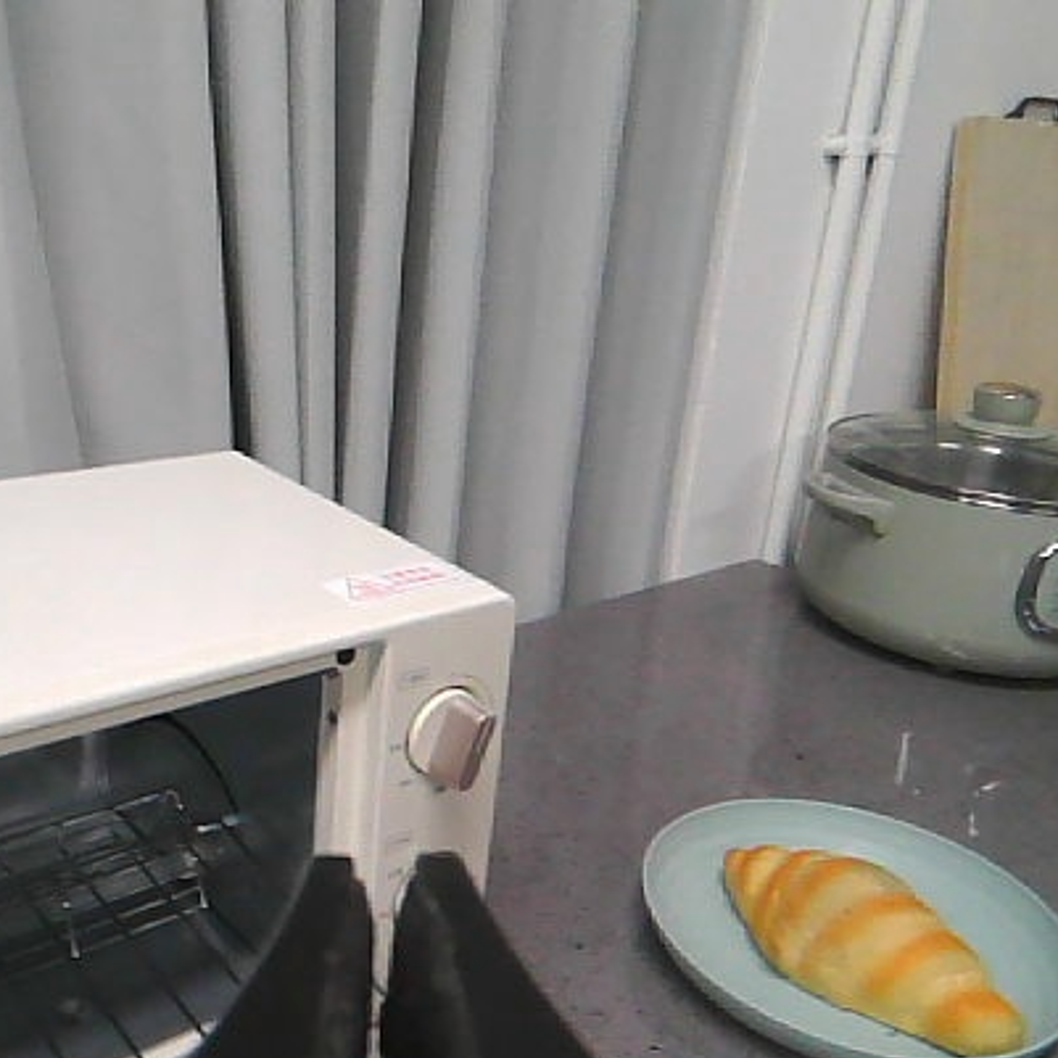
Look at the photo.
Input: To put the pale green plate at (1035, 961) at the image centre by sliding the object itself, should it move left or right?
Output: left
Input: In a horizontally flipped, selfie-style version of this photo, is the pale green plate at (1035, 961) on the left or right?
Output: left
